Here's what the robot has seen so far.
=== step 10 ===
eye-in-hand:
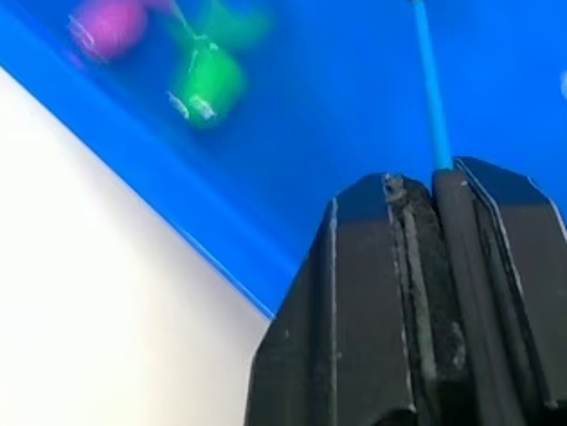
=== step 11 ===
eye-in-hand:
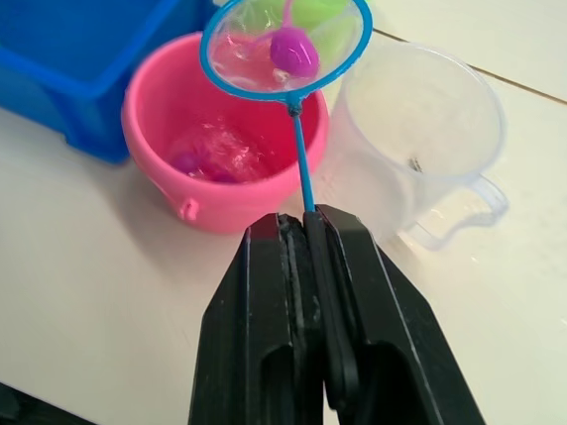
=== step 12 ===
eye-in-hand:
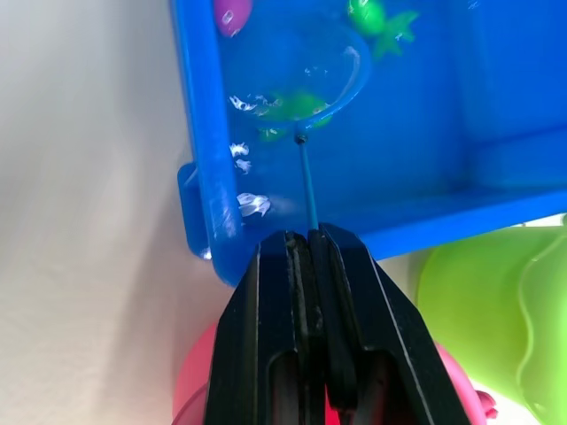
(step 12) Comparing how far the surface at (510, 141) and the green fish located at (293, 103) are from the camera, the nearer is the green fish located at (293, 103).
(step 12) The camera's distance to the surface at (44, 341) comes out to 15 cm.
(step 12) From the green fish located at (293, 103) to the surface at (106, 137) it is 9 cm.
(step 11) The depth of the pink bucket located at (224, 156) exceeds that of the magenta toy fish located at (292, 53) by 9 cm.
